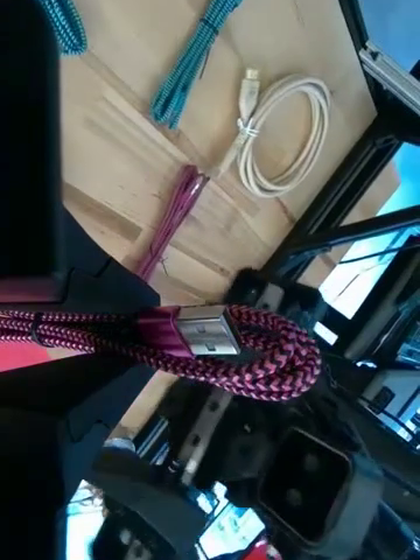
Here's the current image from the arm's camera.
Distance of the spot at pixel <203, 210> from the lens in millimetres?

450

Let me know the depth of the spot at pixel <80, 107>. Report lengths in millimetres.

317

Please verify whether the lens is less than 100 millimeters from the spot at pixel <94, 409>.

yes

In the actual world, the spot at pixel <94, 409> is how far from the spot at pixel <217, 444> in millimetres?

141

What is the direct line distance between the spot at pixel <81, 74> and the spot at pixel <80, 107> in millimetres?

25

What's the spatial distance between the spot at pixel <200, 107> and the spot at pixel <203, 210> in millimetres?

112

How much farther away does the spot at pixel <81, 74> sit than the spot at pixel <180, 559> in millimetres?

140

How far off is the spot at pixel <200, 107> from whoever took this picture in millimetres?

381

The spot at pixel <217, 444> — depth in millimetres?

190

